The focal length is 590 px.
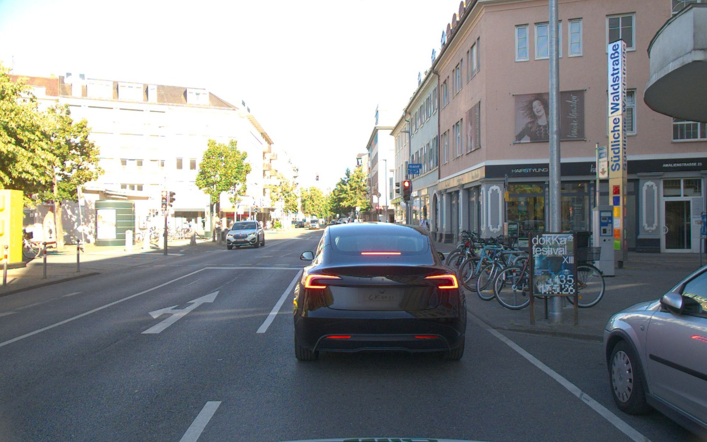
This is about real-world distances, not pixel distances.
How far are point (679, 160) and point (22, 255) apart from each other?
25.3 metres

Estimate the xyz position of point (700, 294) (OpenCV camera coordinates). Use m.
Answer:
(2.26, 0.48, 3.93)

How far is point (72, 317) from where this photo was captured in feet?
32.2

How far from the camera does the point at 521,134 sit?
2692cm

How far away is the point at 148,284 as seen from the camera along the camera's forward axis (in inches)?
584

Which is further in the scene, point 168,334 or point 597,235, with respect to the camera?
point 597,235

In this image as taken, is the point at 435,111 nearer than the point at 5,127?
No

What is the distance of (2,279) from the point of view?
16.3m

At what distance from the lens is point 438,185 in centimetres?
4083

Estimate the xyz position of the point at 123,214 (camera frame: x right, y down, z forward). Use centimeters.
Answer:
(-1450, -17, 3662)

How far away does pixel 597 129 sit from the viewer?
25916 millimetres

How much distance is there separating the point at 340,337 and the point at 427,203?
40749 mm

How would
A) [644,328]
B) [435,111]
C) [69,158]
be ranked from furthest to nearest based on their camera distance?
[435,111], [69,158], [644,328]

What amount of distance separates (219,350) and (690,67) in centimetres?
813

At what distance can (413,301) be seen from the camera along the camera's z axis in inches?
223

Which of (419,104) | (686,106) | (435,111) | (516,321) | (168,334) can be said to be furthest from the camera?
(419,104)

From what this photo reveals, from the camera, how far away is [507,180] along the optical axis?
82.8ft

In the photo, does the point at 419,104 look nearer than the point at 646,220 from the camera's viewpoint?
No

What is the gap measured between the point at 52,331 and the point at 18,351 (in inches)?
54.7

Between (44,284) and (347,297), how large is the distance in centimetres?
1265

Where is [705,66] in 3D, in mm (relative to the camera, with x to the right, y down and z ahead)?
(5382, -2240, 9238)

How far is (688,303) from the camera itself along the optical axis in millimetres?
3999

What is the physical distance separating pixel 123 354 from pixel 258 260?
15499 millimetres
